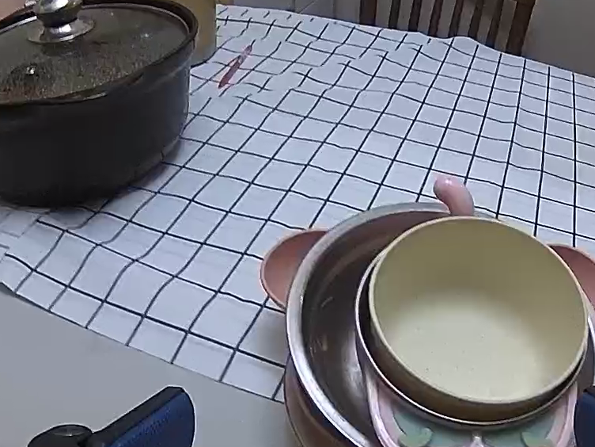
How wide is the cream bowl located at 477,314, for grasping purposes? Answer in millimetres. Approximately 111 millimetres.
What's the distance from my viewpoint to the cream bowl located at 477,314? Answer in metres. The cream bowl located at 477,314 sits about 0.332 metres away.
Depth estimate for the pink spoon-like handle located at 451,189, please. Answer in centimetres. It's 35.3 centimetres away.
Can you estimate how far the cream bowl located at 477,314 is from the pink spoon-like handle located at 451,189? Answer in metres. Straight line: 0.077 metres.
